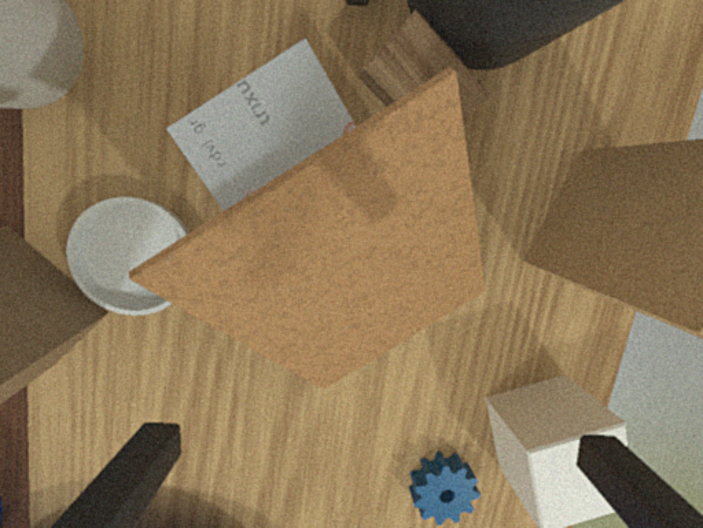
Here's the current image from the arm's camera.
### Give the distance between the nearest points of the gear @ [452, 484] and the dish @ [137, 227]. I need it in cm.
17cm

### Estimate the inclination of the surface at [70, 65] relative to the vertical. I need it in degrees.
7°

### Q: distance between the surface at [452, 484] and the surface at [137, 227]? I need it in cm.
22cm

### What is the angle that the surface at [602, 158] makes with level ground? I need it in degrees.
90°

